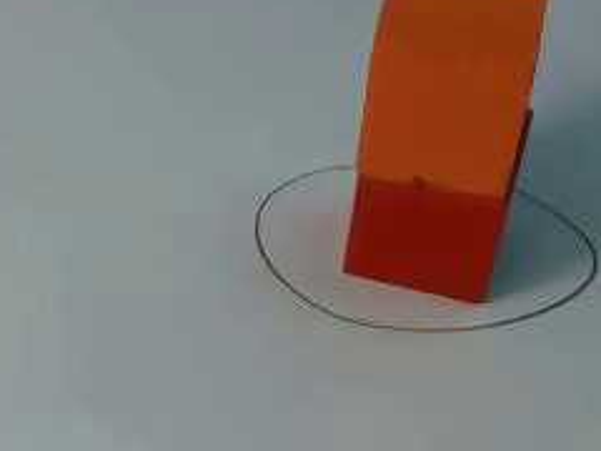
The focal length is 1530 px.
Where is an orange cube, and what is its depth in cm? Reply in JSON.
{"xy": [454, 71], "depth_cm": 46.9}
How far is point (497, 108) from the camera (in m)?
0.474
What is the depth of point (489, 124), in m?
0.478
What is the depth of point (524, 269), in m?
0.547
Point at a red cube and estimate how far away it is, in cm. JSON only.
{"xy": [424, 231], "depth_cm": 51.6}
